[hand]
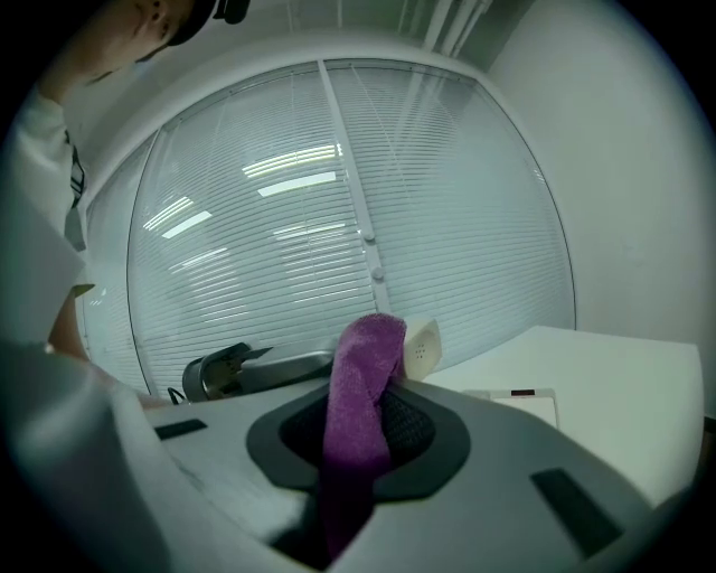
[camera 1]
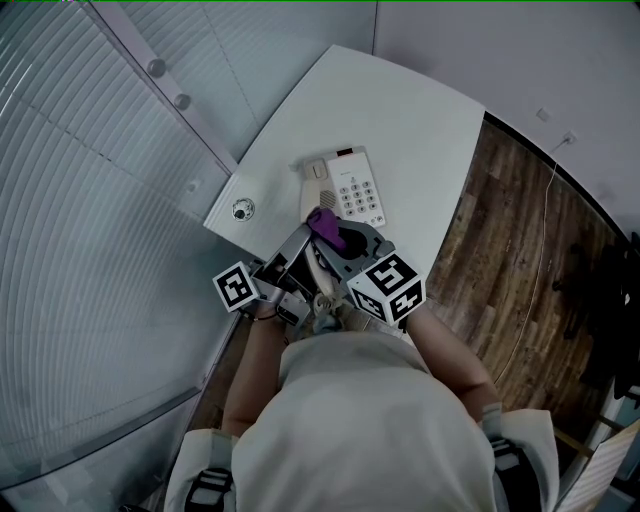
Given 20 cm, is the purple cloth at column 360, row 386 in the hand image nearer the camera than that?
Yes.
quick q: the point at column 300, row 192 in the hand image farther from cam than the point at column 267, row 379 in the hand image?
Yes.
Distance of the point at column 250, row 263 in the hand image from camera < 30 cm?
No.
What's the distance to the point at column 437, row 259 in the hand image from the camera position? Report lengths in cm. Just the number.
51.6
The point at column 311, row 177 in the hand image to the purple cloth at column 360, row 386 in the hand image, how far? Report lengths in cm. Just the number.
60.2
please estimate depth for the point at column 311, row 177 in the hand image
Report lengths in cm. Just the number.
48.8
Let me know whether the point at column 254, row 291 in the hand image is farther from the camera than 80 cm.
No.
